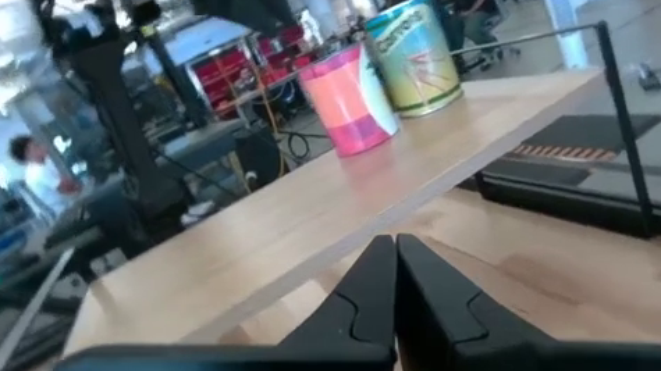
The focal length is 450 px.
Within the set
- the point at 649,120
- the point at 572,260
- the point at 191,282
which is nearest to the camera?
the point at 191,282

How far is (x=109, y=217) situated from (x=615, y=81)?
1086 mm

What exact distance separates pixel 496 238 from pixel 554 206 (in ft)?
0.223

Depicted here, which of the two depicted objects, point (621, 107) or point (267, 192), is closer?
point (621, 107)

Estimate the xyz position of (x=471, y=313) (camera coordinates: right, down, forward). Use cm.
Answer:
(2.1, 1.9, 6.5)

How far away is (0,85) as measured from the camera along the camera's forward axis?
141.06 inches

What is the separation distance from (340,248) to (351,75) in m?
0.181

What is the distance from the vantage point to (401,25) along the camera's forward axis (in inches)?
16.00

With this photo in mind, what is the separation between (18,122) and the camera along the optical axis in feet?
11.418

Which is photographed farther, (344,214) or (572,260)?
(572,260)

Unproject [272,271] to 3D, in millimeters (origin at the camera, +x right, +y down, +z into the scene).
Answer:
(-34, 51, 269)

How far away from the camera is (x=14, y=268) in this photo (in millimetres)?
1082

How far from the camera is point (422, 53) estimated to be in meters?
0.415

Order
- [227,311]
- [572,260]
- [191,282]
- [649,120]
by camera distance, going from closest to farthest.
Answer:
1. [227,311]
2. [191,282]
3. [572,260]
4. [649,120]

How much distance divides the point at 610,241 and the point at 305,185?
0.885 feet

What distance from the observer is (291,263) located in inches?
10.49

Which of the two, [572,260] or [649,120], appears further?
[649,120]

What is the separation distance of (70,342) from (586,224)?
434 millimetres

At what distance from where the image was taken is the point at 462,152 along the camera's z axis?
12.05 inches

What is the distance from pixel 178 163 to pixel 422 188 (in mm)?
1161

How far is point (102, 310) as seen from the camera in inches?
13.02

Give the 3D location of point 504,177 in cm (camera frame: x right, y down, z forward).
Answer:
(20.5, -1.0, 52.2)

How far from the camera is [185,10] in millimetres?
392
